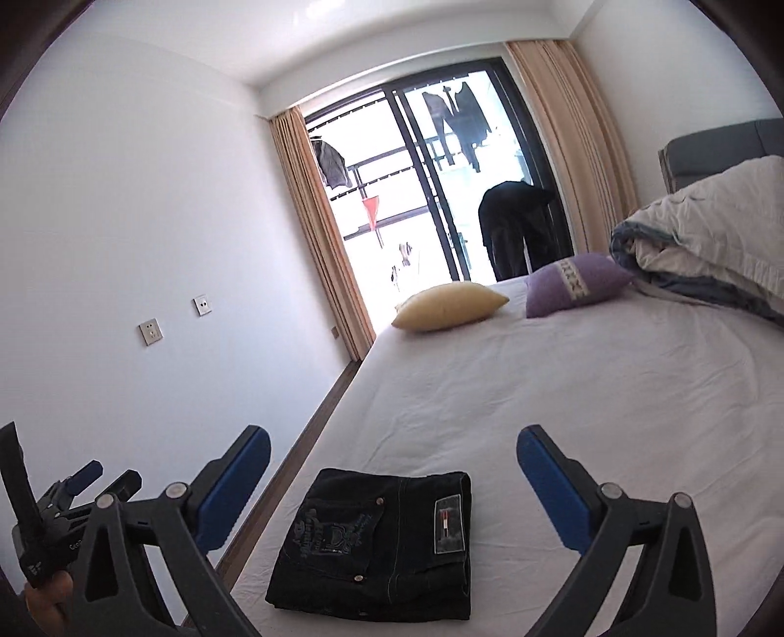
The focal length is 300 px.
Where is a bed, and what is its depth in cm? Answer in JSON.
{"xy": [612, 392], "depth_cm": 43.7}
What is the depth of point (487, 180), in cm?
262.7
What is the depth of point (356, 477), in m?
0.44
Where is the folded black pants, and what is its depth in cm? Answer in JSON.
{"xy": [382, 544], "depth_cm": 31.1}
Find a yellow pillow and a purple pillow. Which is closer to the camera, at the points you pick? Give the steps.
Yellow pillow: at (449, 304), depth ≈ 102.3 cm
Purple pillow: at (576, 283), depth ≈ 84.5 cm
Compare the depths: 84.5 < 102.3
Closer to the camera: purple pillow
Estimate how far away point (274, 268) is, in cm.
187.1
